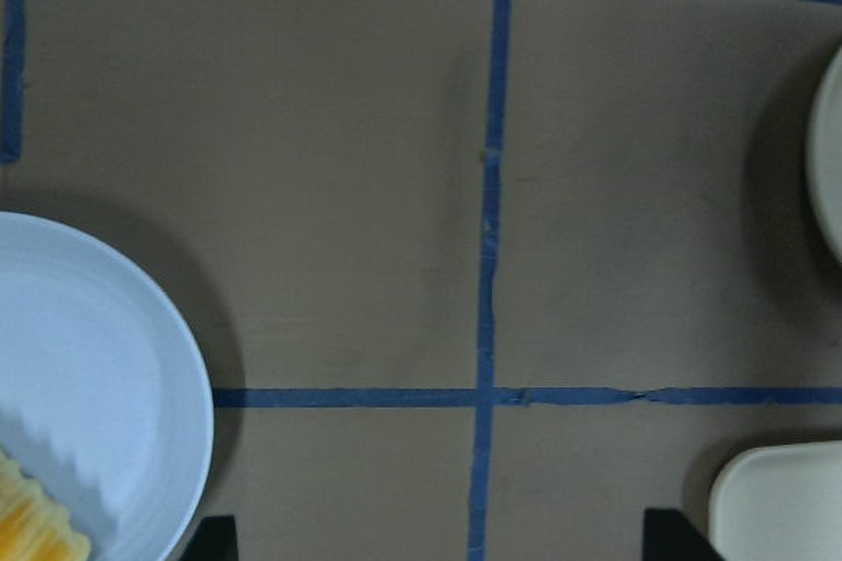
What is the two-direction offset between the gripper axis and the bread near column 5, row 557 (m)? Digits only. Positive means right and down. (-0.18, 0.07)
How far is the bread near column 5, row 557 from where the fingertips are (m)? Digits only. 0.23
